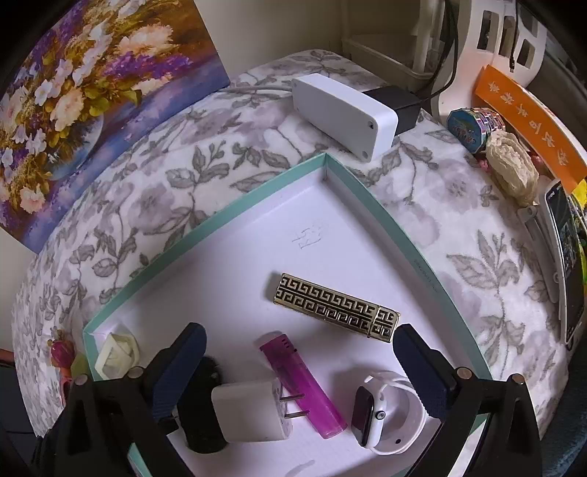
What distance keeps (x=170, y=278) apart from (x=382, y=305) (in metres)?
0.171

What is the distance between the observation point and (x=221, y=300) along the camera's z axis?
0.530ft

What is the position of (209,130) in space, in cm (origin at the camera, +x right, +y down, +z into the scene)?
(-10.7, -15.6, 22.9)

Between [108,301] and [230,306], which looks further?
[108,301]

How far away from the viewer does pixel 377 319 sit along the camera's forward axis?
12.8cm

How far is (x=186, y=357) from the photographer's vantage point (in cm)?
8.4

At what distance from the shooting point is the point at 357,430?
0.344 feet

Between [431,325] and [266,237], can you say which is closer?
[431,325]

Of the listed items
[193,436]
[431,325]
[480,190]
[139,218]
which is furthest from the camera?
[139,218]

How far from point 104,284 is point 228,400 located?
202 millimetres

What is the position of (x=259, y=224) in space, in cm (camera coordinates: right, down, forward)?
(-3.0, -2.7, 17.6)

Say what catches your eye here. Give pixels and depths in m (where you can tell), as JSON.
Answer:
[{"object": "white plug adapter", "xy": [253, 411], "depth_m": 0.109}, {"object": "gold patterned lighter case", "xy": [335, 308], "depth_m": 0.135}, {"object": "purple lighter", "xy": [302, 385], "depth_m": 0.126}, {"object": "white smartwatch", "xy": [385, 414]}, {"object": "white box", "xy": [343, 115], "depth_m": 0.163}]

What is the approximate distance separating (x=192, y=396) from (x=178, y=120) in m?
0.340

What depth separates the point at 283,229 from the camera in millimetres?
172

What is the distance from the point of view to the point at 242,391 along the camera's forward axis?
0.116 m

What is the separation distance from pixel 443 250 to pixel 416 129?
0.142 metres

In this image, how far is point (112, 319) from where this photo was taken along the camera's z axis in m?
0.160

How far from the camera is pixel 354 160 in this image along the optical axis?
187 millimetres
